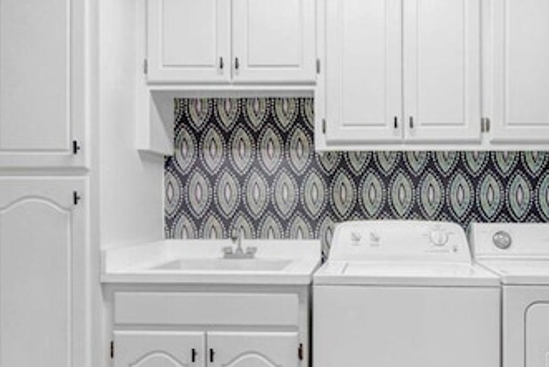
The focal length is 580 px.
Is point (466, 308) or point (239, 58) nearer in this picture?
point (466, 308)

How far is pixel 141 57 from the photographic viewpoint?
8.43 feet

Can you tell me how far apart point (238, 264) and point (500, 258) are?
117cm

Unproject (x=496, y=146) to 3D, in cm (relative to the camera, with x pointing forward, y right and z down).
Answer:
(235, 93, -15)

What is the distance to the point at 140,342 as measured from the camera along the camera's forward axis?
2237 millimetres

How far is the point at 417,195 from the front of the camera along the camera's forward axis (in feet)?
8.78

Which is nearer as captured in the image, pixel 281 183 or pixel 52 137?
pixel 52 137

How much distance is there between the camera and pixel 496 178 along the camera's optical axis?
2.62 metres

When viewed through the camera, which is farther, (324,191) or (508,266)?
(324,191)

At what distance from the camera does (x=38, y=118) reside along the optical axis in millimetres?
2301

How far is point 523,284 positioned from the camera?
1905 millimetres

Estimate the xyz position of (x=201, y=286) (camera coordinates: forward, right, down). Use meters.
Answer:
(2.21, -0.26, 0.39)

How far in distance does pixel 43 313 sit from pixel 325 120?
1.31 meters

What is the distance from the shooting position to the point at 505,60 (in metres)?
2.33

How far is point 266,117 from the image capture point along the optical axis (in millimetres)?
2797

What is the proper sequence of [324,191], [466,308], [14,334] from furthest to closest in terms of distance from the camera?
[324,191] > [14,334] > [466,308]

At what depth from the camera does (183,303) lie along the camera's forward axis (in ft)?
7.28

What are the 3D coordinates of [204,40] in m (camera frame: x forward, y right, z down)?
(2.52, -0.28, -0.59)

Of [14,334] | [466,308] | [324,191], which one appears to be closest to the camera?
[466,308]

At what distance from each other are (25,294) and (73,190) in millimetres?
427

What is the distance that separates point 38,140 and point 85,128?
0.18m

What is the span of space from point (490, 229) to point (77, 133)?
1.74 m

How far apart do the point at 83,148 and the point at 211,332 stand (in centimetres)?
82
